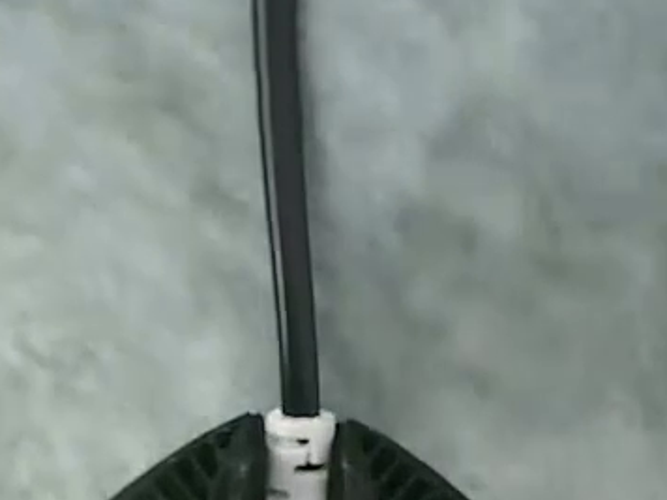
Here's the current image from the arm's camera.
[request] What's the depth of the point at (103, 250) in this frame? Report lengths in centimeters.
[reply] 12.3 centimeters
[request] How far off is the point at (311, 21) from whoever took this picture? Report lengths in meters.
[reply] 0.112 meters
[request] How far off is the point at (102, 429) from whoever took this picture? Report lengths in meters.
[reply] 0.132 meters
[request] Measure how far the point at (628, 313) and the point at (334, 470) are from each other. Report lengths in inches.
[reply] 1.9 inches
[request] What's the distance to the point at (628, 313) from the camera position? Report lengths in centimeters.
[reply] 12.3 centimeters
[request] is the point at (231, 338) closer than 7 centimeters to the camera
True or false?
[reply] false
